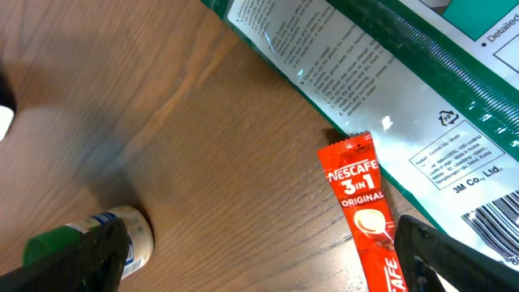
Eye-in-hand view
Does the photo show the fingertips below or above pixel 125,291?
Above
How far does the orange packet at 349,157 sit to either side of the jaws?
Right: 55 mm
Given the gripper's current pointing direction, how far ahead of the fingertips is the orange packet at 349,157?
70 mm
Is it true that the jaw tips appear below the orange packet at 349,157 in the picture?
Yes
